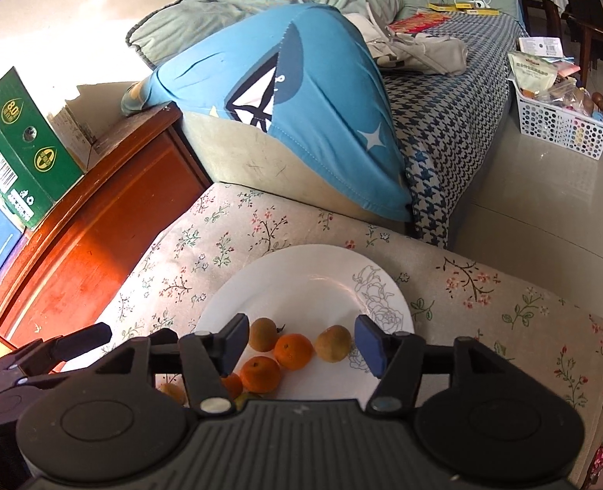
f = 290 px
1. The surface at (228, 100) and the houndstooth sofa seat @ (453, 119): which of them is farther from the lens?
My answer is the houndstooth sofa seat @ (453, 119).
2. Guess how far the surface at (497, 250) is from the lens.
About 56.1 cm.
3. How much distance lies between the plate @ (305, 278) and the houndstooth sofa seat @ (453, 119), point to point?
My estimate is 34.7 cm.
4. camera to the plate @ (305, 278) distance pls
Close to 27.2 cm.
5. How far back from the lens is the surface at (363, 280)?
That's 24.2 cm.
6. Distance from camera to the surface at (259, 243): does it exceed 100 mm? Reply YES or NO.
YES.
